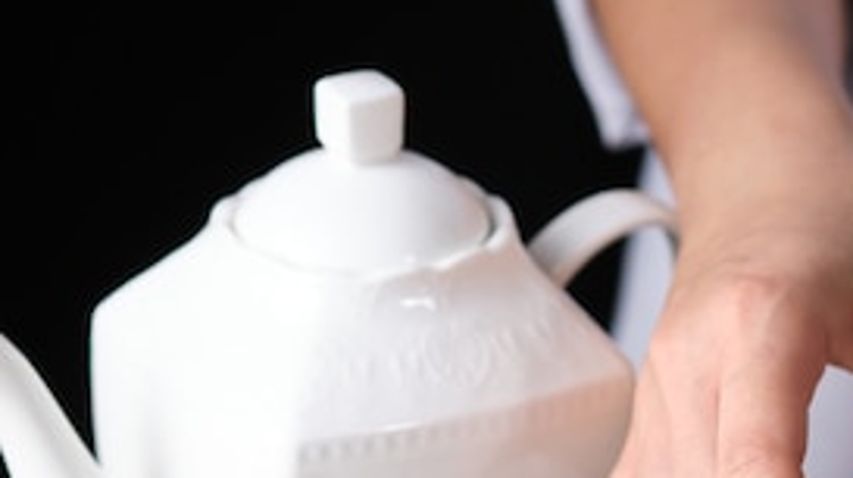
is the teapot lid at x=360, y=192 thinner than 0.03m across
No.

